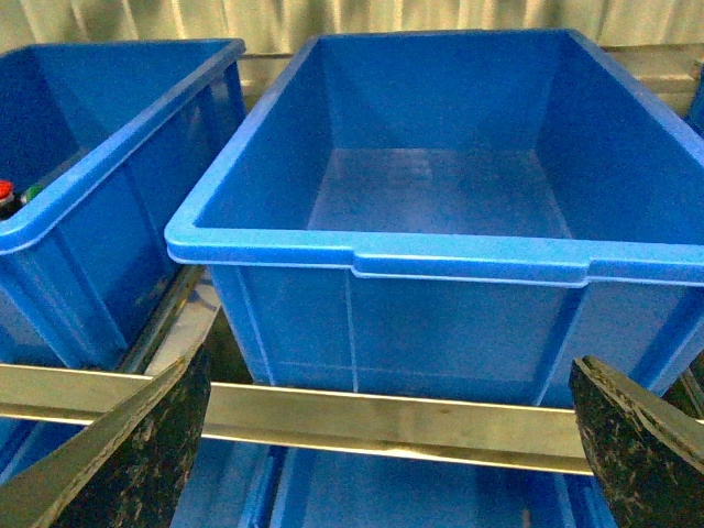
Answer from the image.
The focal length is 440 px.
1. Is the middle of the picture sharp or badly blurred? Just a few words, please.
Fairly sharp
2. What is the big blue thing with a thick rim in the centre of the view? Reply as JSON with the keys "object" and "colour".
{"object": "storage bin", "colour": "blue"}
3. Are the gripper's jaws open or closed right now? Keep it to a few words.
Open, spread wide apart
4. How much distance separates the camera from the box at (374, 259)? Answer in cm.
23.0 cm
